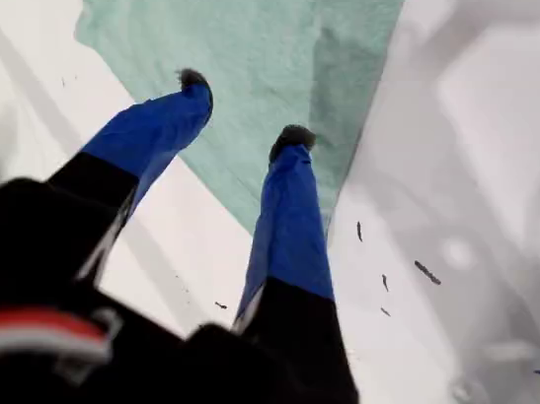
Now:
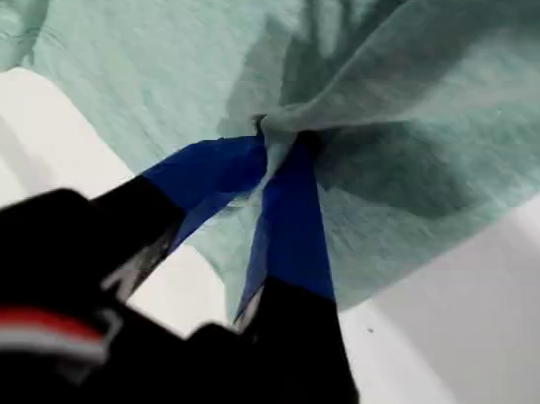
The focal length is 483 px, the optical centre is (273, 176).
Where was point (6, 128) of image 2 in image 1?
[74, 116]
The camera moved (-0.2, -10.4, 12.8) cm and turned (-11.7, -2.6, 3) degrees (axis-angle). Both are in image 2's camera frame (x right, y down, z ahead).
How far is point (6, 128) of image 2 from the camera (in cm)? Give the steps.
In image 1: (74, 116)
Lens distortion: small
Without the rotation = (74, 116) rotated by (11.7, 2.6, -3) degrees = (85, 24)
Shift in y = 24 − 128 = -104 px
Pixels from centre = 24 − 176 = -152 px
Depth = (focal length × move down − pixels from centre × move ahead) ÷ shift = (483 × (-10.4) − (-152) × 12.8) ÷ (-104) = (-5023.2 − (-1945.6)) ÷ (-104) = -3077.6 ÷ (-104) = 29.6 cm
